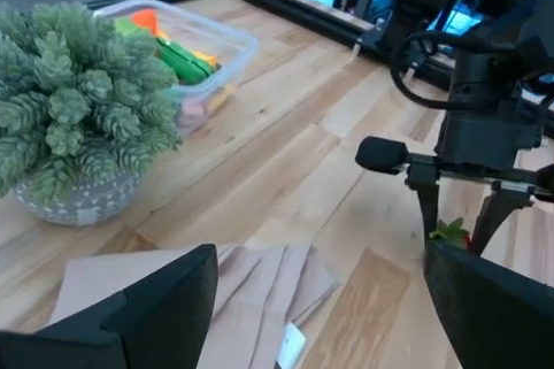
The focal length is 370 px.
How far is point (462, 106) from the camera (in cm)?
30.0
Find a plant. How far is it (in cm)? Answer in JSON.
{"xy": [58, 109], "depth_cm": 20.0}
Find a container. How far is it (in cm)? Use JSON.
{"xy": [216, 86], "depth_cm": 36.5}
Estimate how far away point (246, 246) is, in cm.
31.0
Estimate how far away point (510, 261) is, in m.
0.37
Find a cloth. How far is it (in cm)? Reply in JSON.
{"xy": [277, 283], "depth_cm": 26.5}
